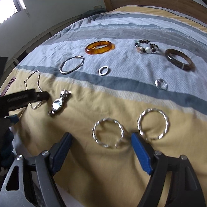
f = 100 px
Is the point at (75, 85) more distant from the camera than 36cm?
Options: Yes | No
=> No
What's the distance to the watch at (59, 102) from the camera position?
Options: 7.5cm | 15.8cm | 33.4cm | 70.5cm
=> 15.8cm
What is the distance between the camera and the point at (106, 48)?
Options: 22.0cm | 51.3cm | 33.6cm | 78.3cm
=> 22.0cm
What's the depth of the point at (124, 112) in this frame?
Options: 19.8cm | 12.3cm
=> 12.3cm
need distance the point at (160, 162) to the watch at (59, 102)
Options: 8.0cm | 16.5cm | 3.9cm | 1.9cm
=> 16.5cm
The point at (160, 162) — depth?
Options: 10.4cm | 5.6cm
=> 5.6cm
